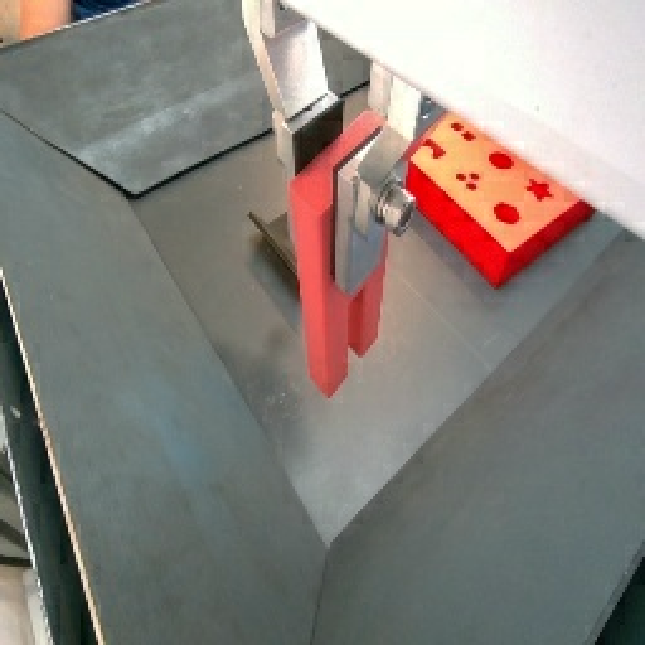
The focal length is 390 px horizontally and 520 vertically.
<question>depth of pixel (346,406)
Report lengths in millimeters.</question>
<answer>about 438 mm</answer>
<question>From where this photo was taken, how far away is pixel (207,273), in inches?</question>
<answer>about 21.3 in</answer>
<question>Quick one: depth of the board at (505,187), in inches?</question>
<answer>about 21.6 in</answer>
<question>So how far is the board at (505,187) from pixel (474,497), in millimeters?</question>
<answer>about 374 mm</answer>
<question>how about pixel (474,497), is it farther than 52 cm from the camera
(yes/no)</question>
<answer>no</answer>
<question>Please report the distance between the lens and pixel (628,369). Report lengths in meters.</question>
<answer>about 0.324 m</answer>
